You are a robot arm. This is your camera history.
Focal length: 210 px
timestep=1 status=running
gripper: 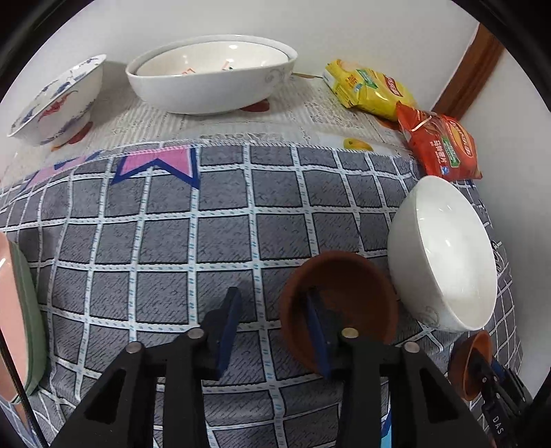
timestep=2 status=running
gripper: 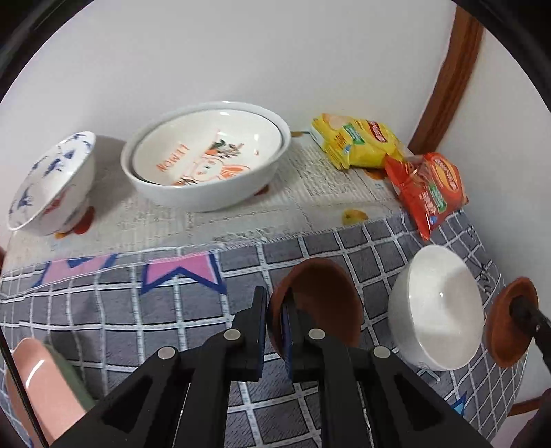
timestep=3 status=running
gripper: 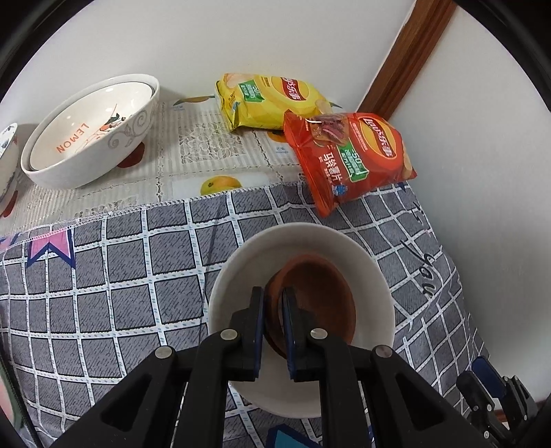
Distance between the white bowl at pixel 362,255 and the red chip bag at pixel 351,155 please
around 5 inches

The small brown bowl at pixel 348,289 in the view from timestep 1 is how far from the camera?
around 5 inches

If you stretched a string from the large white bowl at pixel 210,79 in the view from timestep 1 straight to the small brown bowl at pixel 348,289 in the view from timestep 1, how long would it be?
around 7 inches

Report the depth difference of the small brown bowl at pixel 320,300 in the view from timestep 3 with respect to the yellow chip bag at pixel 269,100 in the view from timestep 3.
around -3 inches

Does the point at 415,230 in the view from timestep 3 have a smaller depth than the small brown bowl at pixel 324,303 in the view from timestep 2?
no

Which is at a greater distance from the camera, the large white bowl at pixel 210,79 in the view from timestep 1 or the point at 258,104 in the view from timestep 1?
the point at 258,104 in the view from timestep 1

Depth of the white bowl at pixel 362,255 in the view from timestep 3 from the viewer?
around 6 inches

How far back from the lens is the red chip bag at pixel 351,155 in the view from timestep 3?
around 8 inches

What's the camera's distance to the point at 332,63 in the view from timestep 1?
around 9 inches

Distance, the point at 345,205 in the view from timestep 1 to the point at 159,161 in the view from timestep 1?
around 6 inches

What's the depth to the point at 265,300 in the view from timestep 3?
around 4 inches

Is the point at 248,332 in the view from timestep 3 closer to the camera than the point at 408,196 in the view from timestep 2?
yes

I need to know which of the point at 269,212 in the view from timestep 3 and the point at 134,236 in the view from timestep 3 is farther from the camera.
the point at 269,212 in the view from timestep 3

